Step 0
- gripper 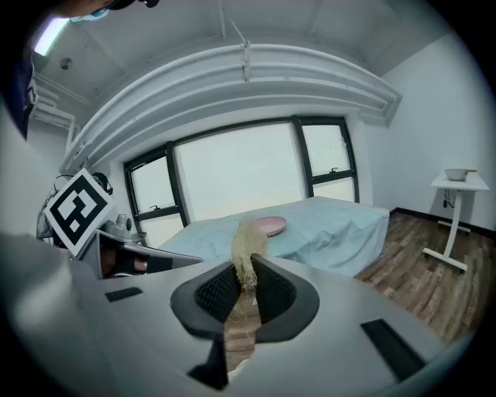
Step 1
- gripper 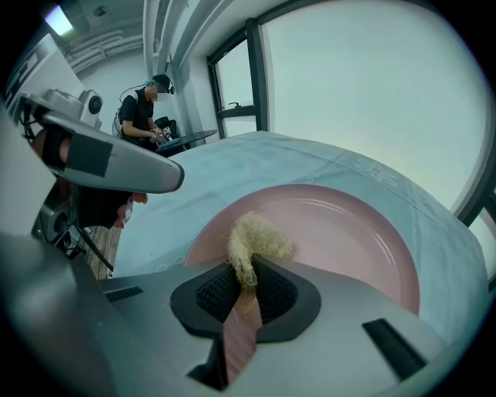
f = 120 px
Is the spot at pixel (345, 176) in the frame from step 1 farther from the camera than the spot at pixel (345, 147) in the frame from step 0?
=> no
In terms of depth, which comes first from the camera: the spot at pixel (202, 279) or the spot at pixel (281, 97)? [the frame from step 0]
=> the spot at pixel (202, 279)
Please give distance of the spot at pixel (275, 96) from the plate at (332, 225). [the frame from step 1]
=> 1.16 metres
